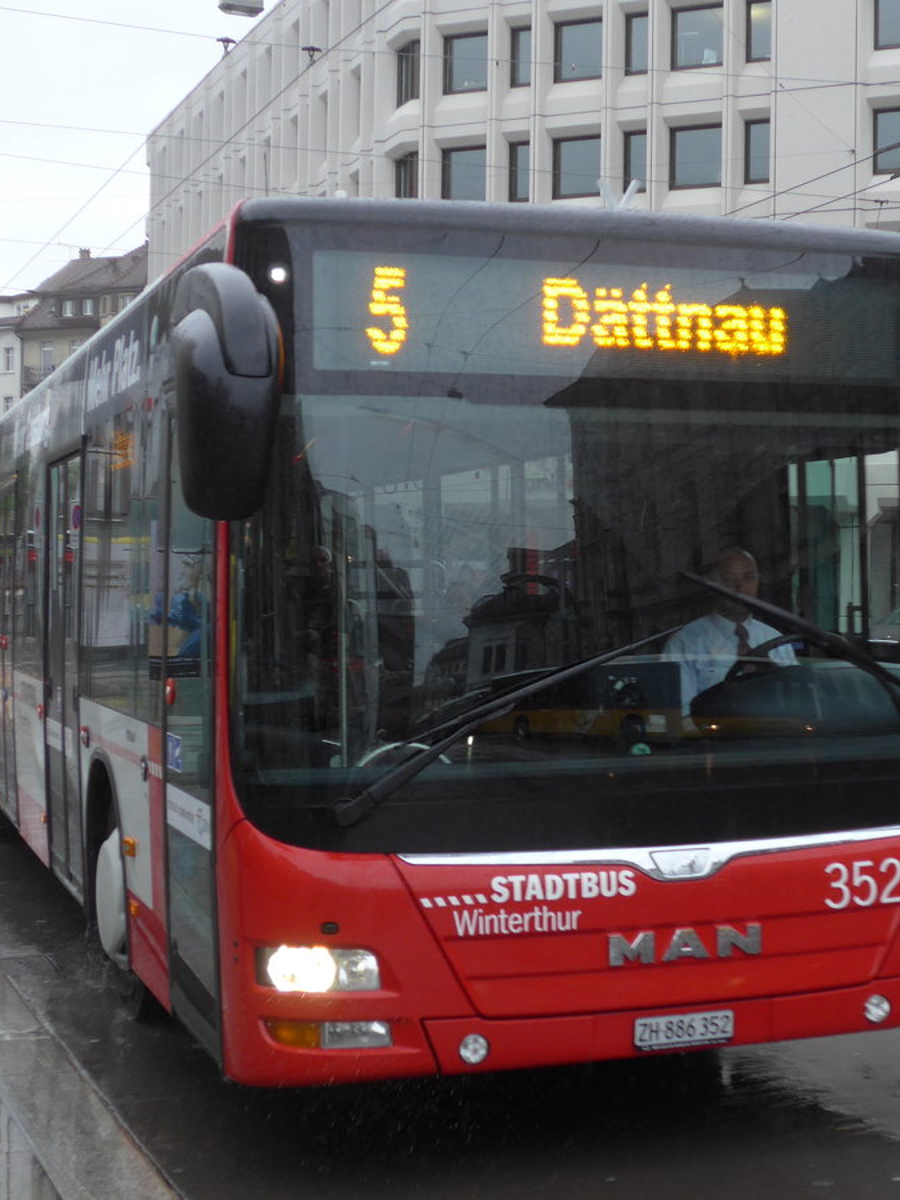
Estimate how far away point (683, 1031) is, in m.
5.720
